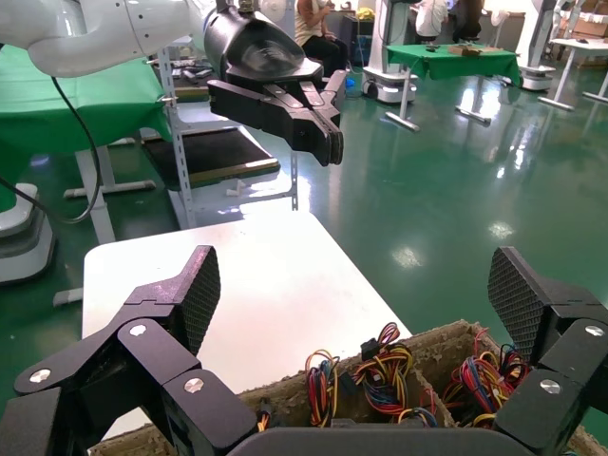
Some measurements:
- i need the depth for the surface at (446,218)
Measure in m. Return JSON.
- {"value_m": 2.17}
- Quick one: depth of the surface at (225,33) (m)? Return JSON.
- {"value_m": 0.36}
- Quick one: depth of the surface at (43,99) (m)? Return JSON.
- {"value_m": 1.25}
